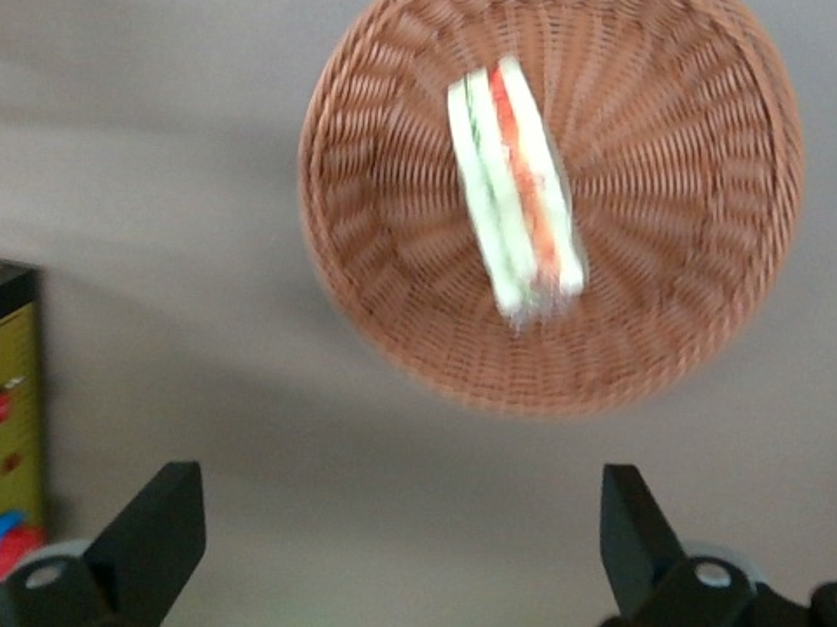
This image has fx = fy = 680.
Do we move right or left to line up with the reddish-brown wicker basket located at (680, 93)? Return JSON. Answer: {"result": "right"}
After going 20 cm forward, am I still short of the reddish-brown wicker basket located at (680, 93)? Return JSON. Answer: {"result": true}
